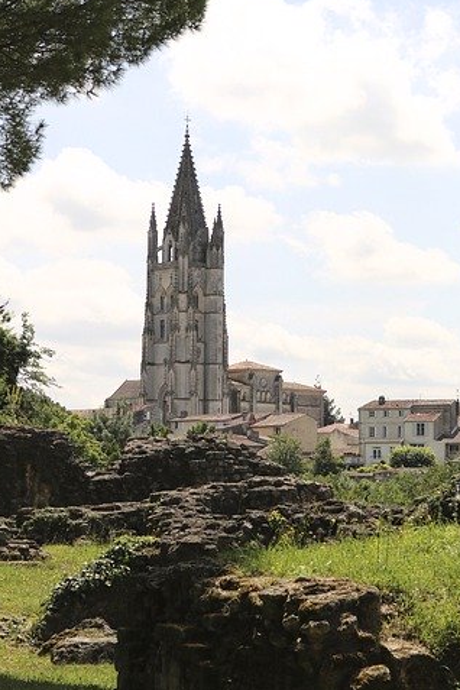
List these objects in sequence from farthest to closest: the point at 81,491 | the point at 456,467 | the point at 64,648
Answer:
the point at 456,467, the point at 81,491, the point at 64,648

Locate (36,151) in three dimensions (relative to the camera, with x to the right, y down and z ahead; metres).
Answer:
(-2.23, -2.23, 14.97)

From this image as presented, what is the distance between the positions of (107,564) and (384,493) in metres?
24.8

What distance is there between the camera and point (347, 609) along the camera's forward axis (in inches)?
311

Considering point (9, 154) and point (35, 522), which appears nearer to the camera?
point (9, 154)

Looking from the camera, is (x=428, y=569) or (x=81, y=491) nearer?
(x=428, y=569)

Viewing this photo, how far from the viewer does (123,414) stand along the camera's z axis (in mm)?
76806

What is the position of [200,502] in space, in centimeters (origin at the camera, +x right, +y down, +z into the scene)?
(-42, 222, 1851)

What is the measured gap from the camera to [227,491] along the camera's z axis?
1944 centimetres

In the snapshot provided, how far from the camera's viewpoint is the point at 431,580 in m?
8.76

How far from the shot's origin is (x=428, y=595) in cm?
860

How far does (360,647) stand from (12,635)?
6379mm

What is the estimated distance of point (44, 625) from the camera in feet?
42.5

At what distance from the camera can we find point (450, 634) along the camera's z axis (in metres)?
8.08

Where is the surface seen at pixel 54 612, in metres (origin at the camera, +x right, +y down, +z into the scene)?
(-1.74, 2.64, 12.96)

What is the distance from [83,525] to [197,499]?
2525 mm

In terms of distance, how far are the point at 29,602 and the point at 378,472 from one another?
6419 centimetres

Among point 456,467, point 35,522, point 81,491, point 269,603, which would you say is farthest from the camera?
point 456,467

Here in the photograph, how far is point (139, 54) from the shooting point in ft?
43.7

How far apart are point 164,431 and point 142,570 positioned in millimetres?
43541

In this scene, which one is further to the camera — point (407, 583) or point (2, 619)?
point (2, 619)

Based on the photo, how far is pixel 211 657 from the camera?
8494mm

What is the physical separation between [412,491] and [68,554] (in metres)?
20.3
